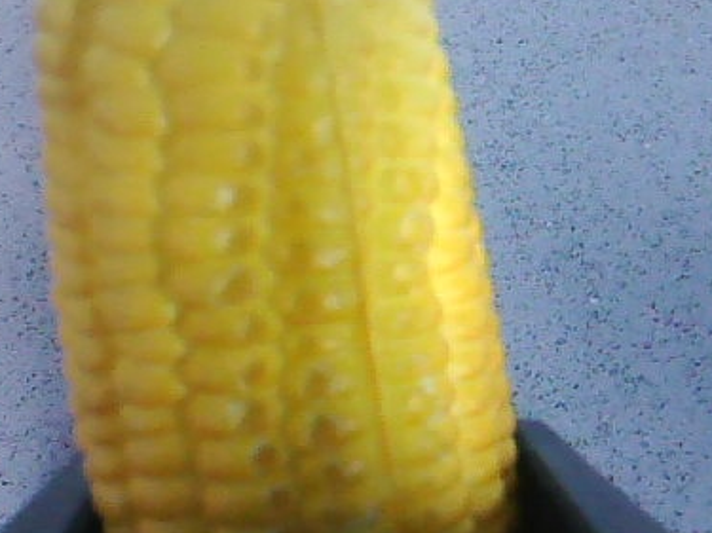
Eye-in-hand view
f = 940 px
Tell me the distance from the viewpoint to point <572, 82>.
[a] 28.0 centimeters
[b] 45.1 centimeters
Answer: b
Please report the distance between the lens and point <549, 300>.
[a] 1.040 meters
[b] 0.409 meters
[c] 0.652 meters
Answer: b
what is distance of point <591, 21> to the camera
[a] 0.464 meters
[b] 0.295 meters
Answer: a
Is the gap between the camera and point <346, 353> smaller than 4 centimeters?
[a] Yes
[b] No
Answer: b
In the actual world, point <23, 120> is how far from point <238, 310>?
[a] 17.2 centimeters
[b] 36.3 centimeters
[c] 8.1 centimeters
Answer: b
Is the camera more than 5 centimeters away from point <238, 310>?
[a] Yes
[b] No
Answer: a
